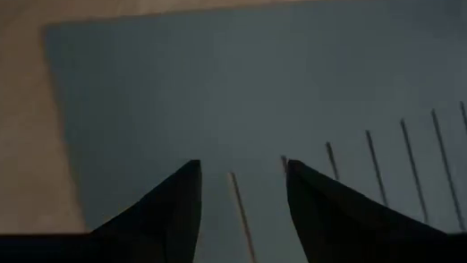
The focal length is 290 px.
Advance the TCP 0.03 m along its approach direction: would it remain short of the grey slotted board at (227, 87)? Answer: Yep.
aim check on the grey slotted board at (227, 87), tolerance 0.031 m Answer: Yep.
